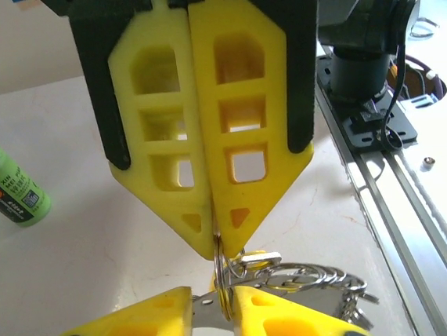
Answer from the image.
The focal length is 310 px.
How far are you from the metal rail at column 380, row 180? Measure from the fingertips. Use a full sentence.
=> The Euclidean distance from the gripper fingertips to the metal rail at column 380, row 180 is 27.8 centimetres.
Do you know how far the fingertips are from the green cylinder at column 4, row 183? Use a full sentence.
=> The straight-line distance between the gripper tips and the green cylinder at column 4, row 183 is 32.4 centimetres.
